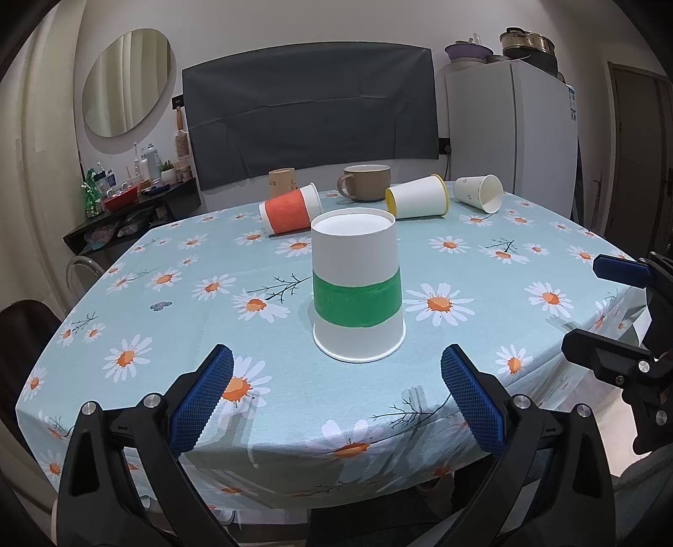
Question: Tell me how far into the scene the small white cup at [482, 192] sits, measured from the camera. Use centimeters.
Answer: About 41.5 centimeters.

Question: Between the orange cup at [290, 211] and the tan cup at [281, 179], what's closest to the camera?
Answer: The orange cup is closer to the camera.

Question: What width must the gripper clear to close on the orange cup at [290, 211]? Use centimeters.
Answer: I'd put it at 6.0 centimeters.

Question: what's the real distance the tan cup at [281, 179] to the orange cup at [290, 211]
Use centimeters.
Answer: Straight line: 12.5 centimeters.

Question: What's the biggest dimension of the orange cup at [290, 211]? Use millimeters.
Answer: Maybe 90 millimeters.

